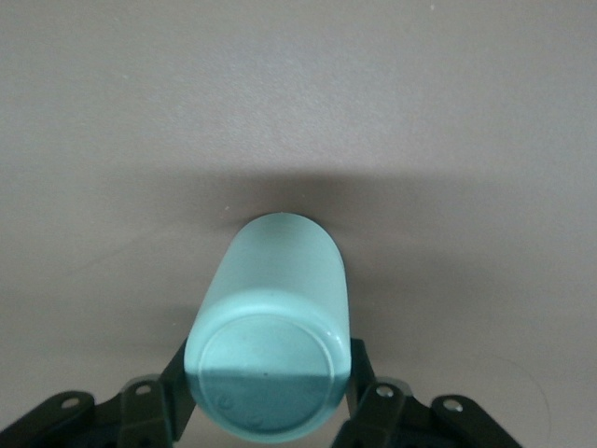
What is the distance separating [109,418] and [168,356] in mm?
96

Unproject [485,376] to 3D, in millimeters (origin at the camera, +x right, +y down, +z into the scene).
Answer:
(103, 85, 200)

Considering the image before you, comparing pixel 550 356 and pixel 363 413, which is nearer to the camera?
pixel 363 413

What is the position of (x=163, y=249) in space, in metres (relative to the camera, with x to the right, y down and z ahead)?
(-0.072, 0.013, 0.190)

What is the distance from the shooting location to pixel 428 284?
0.191 metres

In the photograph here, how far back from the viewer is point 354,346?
5.64 inches

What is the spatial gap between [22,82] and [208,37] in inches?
3.71

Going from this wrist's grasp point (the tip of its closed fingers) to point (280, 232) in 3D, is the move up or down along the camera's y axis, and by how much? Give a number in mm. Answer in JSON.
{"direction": "up", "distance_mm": 56}

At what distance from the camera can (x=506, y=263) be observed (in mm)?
189

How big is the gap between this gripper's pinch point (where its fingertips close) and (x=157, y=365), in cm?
8.2

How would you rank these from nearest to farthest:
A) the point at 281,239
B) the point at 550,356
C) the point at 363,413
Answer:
the point at 363,413 < the point at 281,239 < the point at 550,356

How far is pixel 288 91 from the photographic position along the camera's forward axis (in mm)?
175

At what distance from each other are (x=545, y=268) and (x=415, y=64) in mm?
125

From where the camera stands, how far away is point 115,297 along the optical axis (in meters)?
0.195

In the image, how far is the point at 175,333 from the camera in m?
0.198

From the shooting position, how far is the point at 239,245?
0.525 feet

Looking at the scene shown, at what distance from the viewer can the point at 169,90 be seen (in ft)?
0.575

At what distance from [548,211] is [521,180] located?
0.022 m

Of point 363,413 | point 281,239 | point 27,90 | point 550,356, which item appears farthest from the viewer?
point 550,356

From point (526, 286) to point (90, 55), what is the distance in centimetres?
25.0

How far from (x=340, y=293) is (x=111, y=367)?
0.147 meters

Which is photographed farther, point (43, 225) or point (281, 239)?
point (43, 225)

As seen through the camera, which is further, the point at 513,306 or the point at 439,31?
the point at 513,306

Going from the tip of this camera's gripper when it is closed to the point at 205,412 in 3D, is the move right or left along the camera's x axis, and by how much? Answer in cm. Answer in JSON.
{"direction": "left", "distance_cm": 2.2}

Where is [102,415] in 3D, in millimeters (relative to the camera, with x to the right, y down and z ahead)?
(-60, 58, 108)

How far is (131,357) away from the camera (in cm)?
20.1

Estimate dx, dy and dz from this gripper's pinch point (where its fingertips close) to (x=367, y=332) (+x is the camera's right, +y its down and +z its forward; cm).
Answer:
(4.7, -0.1, 3.3)
